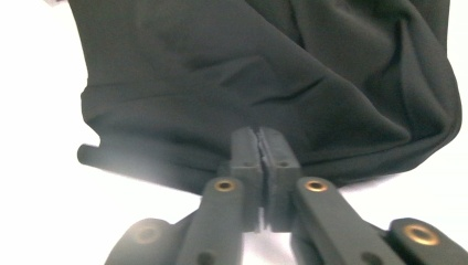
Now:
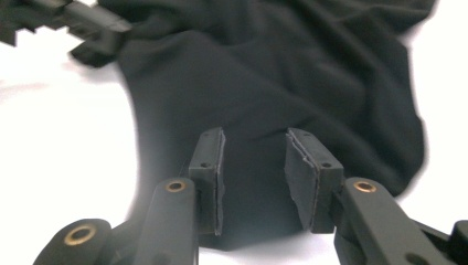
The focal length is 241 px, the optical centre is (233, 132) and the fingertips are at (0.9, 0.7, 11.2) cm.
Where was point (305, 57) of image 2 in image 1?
[322, 1]
